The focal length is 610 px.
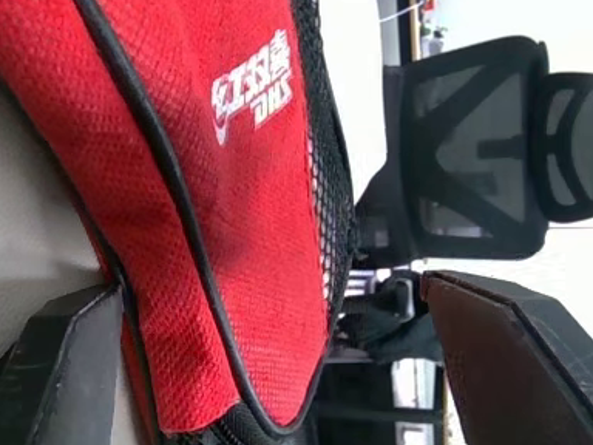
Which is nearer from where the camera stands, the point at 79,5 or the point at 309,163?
the point at 79,5

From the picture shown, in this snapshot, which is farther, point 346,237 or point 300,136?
point 346,237

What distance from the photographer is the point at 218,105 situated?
11.0 cm

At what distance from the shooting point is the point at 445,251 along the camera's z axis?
1155 mm

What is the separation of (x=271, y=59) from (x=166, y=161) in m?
0.053

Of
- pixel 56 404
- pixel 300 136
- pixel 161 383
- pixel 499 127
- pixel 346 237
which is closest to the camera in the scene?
pixel 56 404

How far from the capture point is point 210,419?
0.376ft

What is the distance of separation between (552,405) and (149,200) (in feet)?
0.197

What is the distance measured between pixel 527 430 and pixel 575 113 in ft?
3.647

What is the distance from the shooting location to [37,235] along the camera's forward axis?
9.0 cm

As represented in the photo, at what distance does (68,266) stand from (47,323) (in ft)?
0.052

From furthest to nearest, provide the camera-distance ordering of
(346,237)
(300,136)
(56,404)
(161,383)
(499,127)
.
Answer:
(499,127) > (346,237) > (300,136) > (161,383) > (56,404)

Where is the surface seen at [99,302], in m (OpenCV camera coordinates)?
(-0.030, 0.012, 0.091)

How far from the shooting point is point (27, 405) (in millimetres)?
67

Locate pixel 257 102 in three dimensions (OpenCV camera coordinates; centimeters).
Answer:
(-0.8, -2.5, 12.8)

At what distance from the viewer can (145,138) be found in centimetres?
8.6

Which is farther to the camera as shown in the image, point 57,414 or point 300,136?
point 300,136

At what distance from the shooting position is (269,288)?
136 mm

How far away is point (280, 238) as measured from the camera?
14.2 cm

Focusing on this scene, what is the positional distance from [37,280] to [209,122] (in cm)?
3.8

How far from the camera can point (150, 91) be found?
0.086 meters

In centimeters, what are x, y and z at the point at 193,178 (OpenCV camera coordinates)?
(-1.7, -0.7, 9.9)

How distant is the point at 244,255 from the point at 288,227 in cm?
2.7
